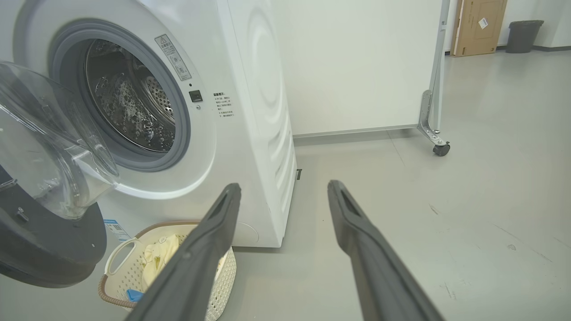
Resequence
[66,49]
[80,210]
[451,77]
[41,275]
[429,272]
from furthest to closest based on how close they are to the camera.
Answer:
[451,77] → [429,272] → [66,49] → [80,210] → [41,275]

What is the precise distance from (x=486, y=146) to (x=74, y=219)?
133.0cm

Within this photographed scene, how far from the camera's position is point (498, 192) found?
68.9cm

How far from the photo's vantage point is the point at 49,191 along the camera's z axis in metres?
0.329

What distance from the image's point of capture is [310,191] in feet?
2.803

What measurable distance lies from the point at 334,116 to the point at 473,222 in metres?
0.667

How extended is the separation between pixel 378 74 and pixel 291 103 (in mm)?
400

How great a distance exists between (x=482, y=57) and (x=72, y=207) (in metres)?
3.286

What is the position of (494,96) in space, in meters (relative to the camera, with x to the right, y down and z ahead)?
(1.314, -0.391, 1.325)

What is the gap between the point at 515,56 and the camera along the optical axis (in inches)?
82.35

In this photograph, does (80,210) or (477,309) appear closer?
(80,210)

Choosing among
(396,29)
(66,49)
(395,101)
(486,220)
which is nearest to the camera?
(66,49)

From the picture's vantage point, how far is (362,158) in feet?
3.283

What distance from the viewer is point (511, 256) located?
514 millimetres

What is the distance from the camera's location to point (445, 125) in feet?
3.681

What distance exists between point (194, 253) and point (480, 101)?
5.744 feet

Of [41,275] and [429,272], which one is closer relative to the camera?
[41,275]

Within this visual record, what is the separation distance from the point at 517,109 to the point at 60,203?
5.977ft

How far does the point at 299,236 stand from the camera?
678mm

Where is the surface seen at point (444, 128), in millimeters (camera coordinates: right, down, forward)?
(814, -155, 1100)

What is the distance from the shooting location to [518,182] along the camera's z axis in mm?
706

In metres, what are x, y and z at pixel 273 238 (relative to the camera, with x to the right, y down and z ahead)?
(-0.028, 0.215, 0.602)

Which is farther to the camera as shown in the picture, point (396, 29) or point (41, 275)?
point (396, 29)
